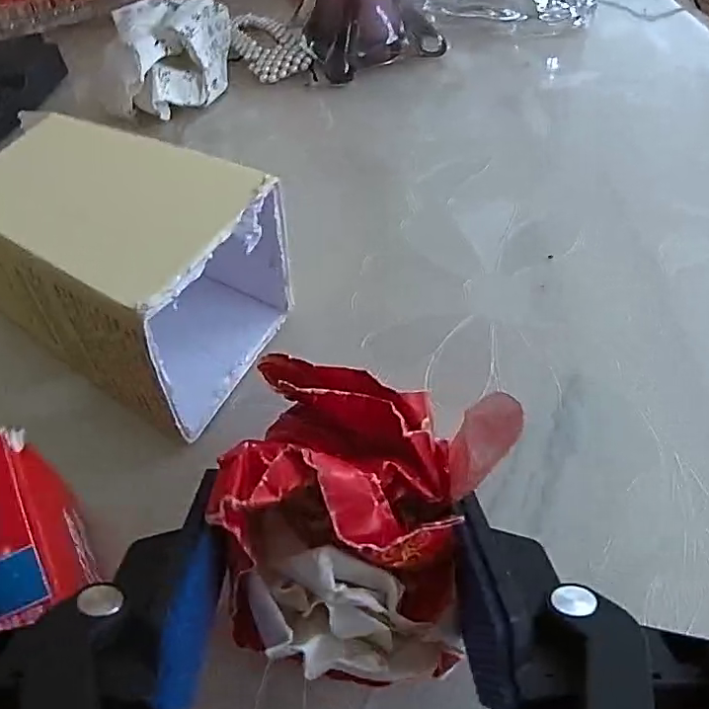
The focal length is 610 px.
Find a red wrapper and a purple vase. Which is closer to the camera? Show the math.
Red wrapper: at (356, 465), depth ≈ 10.3 cm
Purple vase: at (362, 19), depth ≈ 24.3 cm
Comparison: 10.3 < 24.3
Closer to the camera: red wrapper
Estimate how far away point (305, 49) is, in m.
0.250
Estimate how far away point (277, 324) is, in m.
0.160
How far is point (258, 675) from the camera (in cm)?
10.6
